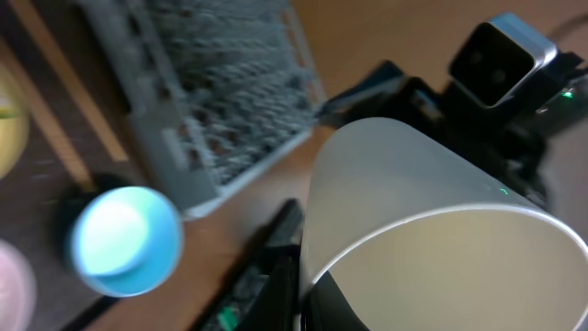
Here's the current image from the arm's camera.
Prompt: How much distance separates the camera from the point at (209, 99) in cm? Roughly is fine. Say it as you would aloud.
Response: fifty-three centimetres

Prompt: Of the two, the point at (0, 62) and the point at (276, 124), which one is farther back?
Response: the point at (276, 124)

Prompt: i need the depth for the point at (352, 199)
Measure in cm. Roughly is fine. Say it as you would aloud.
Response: nine centimetres

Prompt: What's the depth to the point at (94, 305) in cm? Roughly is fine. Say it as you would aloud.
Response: thirty-three centimetres

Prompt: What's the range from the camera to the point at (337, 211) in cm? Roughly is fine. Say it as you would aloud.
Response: nine centimetres

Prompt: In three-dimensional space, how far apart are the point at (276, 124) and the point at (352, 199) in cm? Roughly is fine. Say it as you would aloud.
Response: sixty-two centimetres

